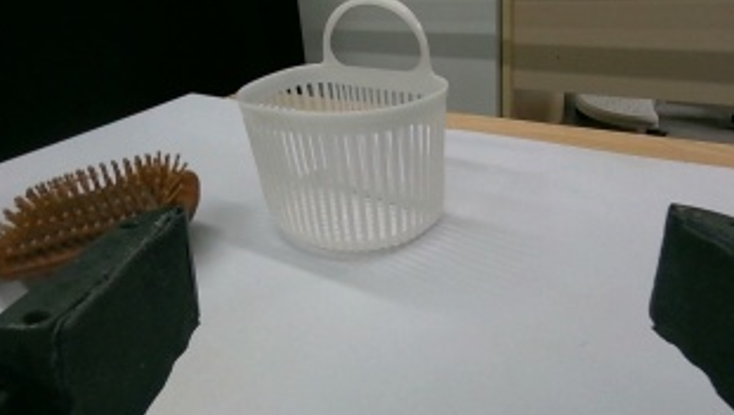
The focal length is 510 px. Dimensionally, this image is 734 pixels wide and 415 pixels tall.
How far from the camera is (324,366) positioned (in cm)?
24.6

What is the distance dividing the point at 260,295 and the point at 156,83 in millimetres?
1424

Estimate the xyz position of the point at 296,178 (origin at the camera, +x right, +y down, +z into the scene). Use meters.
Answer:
(-0.042, -0.018, 0.309)

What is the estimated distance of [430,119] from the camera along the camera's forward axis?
295 mm

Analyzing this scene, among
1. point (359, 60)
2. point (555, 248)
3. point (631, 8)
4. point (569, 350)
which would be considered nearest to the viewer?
point (569, 350)

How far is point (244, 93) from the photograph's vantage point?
33.5cm

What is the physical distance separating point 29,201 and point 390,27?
4.568ft

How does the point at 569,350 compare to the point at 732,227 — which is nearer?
the point at 732,227

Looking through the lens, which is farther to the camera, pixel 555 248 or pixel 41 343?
pixel 555 248

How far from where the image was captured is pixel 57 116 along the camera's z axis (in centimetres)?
134.5

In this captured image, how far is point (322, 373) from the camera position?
0.242m

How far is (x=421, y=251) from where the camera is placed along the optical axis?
32.1 cm

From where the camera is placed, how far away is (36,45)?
4.150 feet

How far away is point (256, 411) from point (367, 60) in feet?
5.185

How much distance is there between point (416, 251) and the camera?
1.055 feet

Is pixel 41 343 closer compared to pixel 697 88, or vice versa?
pixel 41 343

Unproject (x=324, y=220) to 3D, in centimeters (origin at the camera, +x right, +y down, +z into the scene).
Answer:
(-2.6, 0.8, 31.6)

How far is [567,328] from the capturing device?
0.248m

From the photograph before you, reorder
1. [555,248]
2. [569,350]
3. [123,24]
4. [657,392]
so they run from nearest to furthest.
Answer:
[657,392] → [569,350] → [555,248] → [123,24]

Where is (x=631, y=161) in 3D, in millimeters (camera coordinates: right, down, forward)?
(207, -36, 395)

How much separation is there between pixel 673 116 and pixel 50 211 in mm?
2046

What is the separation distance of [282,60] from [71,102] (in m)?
0.606

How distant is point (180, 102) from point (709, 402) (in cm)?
66.2
